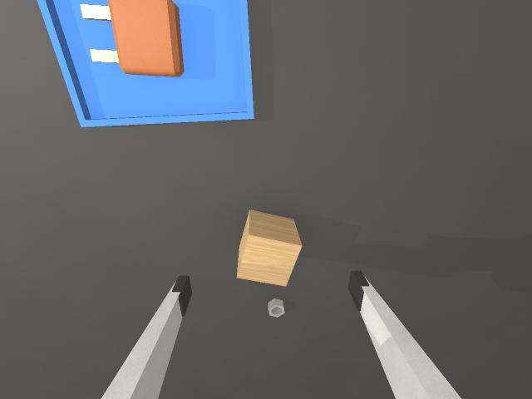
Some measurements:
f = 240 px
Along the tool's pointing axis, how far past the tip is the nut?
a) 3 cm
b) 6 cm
b
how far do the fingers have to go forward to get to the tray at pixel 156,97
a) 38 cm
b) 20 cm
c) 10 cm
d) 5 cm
d
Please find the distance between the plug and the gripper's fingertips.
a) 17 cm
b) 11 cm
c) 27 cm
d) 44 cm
a
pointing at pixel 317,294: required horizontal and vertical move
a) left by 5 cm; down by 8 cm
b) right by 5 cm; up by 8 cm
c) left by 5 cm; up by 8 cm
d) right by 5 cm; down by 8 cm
d
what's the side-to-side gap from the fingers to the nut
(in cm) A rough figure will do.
right by 1 cm
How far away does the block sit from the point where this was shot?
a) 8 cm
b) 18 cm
b
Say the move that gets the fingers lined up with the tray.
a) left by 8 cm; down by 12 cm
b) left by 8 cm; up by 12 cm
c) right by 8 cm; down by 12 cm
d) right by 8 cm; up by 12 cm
b
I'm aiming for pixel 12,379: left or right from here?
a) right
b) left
b
